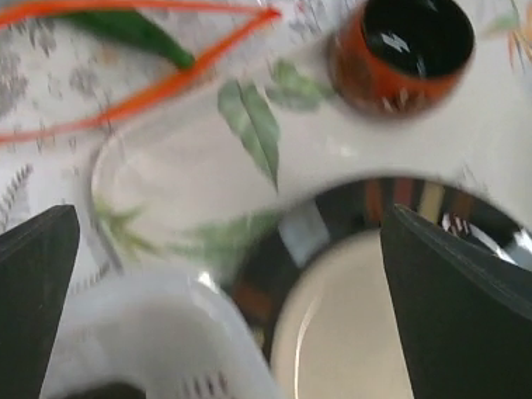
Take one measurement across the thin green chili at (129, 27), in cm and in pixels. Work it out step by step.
Physical size: about 6.9 cm
Edges: (87, 11), (191, 53)
Size in the image = sqrt((191 - 87)^2 + (53 - 11)^2) = 112 px
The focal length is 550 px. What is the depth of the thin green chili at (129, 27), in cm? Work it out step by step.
Depth = focal length * physical size / size in the image = 550 * 6.9 / 112 = 33.9 cm
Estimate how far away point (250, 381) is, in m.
0.200
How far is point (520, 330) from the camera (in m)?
0.077
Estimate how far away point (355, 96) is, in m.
0.345
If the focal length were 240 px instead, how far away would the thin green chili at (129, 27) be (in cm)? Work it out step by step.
Depth = focal length * physical size / size in the image = 240 * 6.9 / 112 = 14.8 cm
